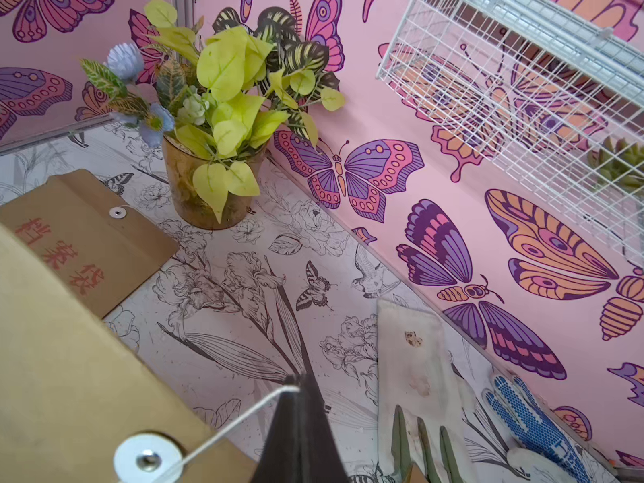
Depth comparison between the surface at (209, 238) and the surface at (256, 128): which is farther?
That would be the surface at (209, 238).
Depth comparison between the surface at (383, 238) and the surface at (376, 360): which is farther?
That would be the surface at (383, 238).
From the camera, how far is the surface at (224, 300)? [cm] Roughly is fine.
Its depth is about 42 centimeters.
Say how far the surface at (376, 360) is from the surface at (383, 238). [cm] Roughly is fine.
The distance is about 23 centimeters.
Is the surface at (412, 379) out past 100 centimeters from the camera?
No.
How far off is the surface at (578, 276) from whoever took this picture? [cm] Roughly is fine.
Approximately 42 centimeters.
